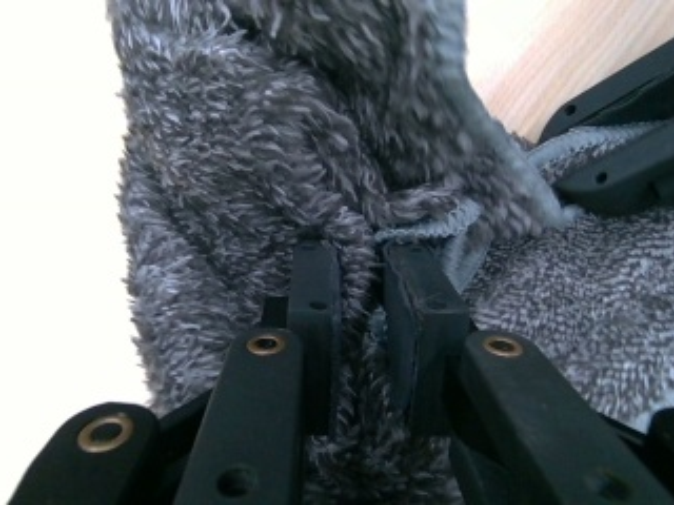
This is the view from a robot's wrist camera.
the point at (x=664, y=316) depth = 116mm
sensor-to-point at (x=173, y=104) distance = 99mm
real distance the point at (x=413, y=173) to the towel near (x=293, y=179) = 26mm
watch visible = N
